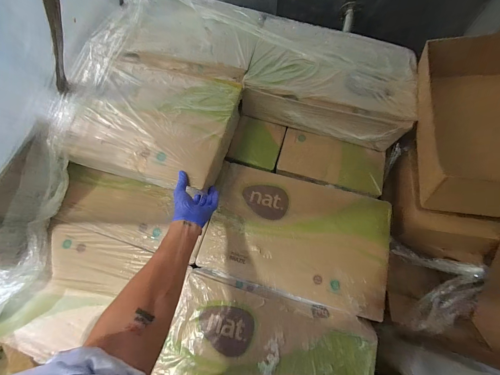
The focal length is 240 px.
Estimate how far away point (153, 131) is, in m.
0.608
